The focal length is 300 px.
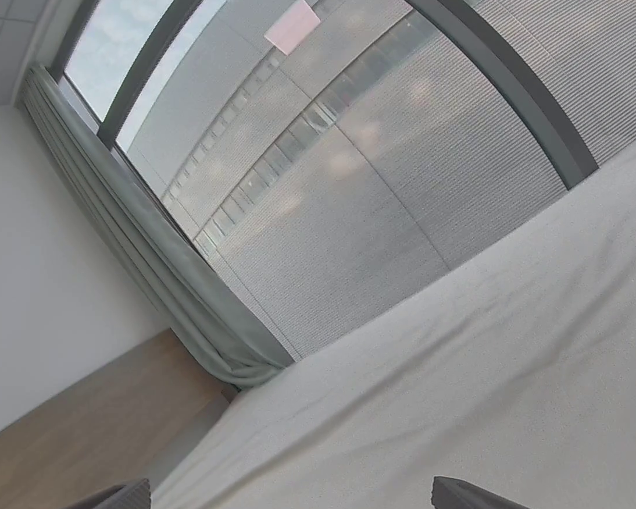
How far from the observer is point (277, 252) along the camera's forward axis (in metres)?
1.268

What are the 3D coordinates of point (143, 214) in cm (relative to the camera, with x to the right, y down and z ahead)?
(-77.4, -20.8, 124.8)

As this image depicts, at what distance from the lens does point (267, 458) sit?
0.487 m

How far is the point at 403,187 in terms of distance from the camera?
108.8 cm

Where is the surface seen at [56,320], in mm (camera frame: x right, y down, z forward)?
(-1045, 208, 929)

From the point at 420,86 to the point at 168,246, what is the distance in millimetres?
1160

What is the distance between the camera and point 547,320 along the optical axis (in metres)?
0.339

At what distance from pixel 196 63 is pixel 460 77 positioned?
1.084 meters

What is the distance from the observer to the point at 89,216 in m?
1.359

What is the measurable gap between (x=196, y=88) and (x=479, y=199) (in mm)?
1248

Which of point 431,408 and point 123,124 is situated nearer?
point 431,408

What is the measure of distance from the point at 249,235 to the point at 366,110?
2.218 feet

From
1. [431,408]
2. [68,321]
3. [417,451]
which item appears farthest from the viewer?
[68,321]

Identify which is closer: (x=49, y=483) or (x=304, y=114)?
(x=49, y=483)

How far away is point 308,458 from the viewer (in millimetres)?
404

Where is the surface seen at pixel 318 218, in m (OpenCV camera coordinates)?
(0.004, -0.140, 1.195)

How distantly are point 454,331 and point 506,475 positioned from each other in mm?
337

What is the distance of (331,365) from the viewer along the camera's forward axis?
0.832 meters

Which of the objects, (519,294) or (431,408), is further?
(519,294)

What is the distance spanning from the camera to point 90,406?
2.576ft

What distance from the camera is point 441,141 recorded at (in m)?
1.025

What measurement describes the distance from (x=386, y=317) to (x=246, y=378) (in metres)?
0.672

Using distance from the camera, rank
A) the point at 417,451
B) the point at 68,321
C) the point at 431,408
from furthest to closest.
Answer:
the point at 68,321 > the point at 431,408 > the point at 417,451
